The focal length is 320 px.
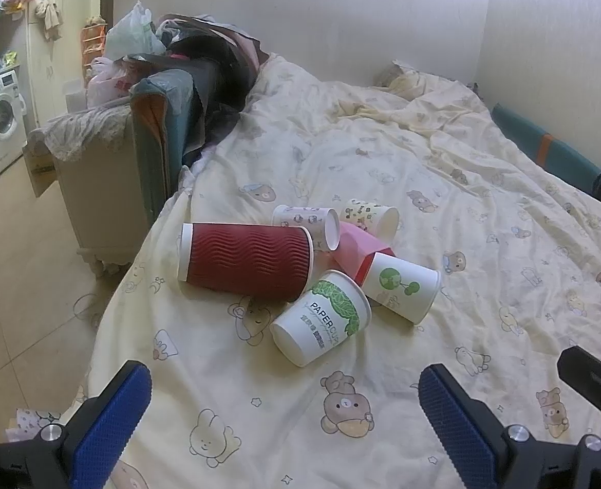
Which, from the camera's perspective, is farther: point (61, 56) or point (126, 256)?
point (61, 56)

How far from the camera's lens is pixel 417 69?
1.515 m

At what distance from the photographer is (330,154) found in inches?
27.31

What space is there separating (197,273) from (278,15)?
157.6 centimetres

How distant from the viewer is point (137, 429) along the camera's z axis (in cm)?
19.1

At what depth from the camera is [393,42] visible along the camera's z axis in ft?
4.715

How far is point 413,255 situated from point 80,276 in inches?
44.16

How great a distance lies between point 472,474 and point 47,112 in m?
3.540

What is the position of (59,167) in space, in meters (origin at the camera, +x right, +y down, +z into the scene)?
(-0.662, -0.235, 0.677)

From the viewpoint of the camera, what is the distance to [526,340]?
35.8cm

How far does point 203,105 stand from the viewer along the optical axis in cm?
60.6

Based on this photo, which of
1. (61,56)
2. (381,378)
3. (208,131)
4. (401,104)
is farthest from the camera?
(61,56)

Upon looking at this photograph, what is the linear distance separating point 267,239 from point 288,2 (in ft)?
5.138

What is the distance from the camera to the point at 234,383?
0.266m

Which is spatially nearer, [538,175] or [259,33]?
[538,175]

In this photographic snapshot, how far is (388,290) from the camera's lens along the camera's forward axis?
1.129 feet

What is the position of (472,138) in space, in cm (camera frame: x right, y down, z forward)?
(68.5, -43.7, 108.3)

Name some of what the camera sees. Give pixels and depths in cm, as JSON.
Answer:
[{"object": "cream bedspread", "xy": [385, 459], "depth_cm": 22.1}, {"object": "big red ribbed cup", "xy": [246, 261], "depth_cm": 30.2}, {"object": "green-lettered cup", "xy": [323, 318], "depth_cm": 28.4}]
